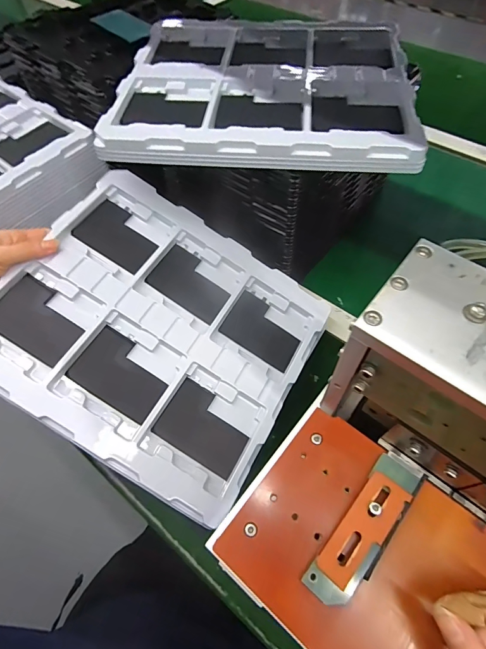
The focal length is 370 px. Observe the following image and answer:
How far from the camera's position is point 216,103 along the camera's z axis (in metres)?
0.392

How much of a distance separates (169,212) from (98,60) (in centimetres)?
26.1

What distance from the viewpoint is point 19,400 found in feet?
1.076

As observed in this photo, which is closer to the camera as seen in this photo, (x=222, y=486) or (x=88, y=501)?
(x=222, y=486)

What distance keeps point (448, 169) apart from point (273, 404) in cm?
50.4

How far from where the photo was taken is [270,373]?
15.89 inches

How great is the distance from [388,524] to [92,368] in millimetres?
290

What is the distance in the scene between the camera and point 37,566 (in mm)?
707

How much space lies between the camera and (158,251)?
0.417 metres

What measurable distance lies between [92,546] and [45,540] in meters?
0.095

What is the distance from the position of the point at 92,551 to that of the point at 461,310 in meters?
0.864

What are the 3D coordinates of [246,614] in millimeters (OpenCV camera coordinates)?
(3, 263, 332)

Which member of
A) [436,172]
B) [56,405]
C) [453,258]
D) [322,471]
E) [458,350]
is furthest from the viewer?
[436,172]

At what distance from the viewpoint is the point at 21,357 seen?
35.0 centimetres

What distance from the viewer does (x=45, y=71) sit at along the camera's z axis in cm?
51.6

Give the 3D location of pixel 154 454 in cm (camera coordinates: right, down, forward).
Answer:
(-8.3, 12.2, 34.4)

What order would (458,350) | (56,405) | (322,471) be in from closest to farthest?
1. (458,350)
2. (322,471)
3. (56,405)

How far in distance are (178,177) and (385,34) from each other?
0.315 m

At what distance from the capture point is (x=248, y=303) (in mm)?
431

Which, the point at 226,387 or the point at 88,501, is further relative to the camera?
the point at 88,501

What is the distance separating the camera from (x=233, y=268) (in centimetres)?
44.4

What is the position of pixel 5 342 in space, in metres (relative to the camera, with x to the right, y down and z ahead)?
(-0.231, 0.018, 0.355)
